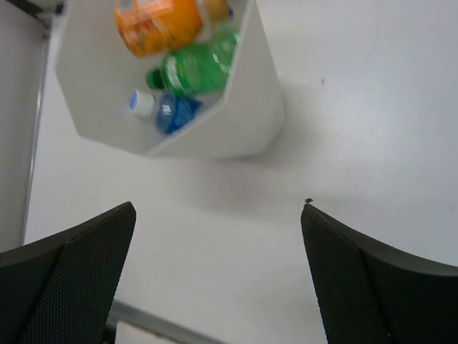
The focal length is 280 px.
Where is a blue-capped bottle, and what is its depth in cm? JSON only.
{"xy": [172, 112], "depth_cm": 37.5}
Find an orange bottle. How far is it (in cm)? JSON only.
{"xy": [153, 26], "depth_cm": 29.6}
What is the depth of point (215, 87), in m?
0.31
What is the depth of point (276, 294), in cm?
47.6
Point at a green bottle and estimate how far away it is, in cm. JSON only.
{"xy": [196, 69], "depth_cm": 31.3}
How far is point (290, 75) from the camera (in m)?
0.49
